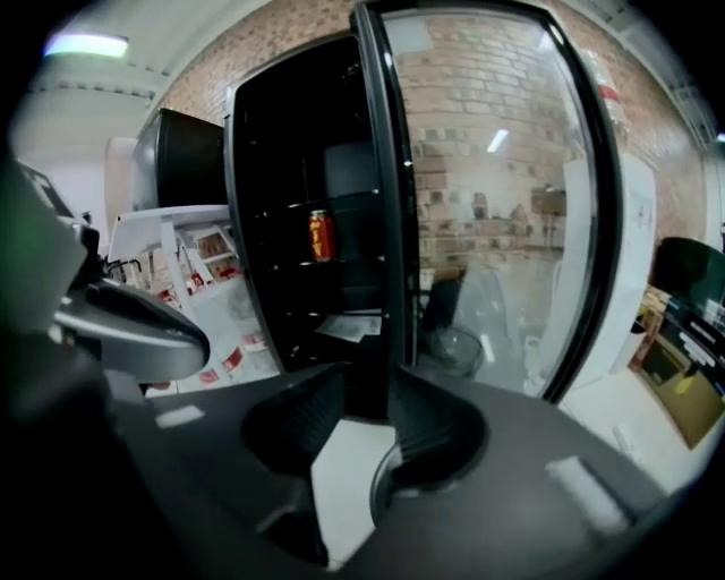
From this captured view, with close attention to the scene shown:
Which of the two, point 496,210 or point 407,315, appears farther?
point 496,210

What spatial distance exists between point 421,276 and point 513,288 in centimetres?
38.3

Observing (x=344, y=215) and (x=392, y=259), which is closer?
(x=392, y=259)

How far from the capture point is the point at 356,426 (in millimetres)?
483

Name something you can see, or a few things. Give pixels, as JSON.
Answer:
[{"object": "round bin", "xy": [455, 348]}]

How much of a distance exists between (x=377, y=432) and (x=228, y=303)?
72.6 cm

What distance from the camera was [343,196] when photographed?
1.114 feet

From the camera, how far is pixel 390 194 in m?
0.193

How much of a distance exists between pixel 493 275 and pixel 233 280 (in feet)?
3.085

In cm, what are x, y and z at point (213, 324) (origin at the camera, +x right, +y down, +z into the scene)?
(-54.0, 14.1, 49.2)

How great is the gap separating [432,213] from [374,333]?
488 millimetres

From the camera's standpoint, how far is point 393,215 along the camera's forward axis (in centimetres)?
20.1

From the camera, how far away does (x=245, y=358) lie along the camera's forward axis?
24.56 inches

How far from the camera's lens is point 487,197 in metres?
0.523

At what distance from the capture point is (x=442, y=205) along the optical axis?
0.574 m

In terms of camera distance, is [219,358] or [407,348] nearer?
[407,348]

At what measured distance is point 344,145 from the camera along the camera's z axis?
1.631 ft

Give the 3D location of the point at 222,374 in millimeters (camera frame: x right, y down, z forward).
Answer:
(-518, 327, 481)
